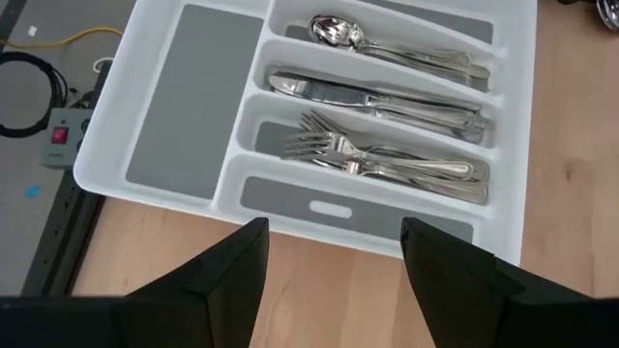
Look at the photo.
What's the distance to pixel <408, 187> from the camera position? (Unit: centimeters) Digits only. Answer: 30.7
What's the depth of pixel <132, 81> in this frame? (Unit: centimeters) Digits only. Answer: 30.0
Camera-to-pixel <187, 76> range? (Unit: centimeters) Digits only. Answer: 32.9
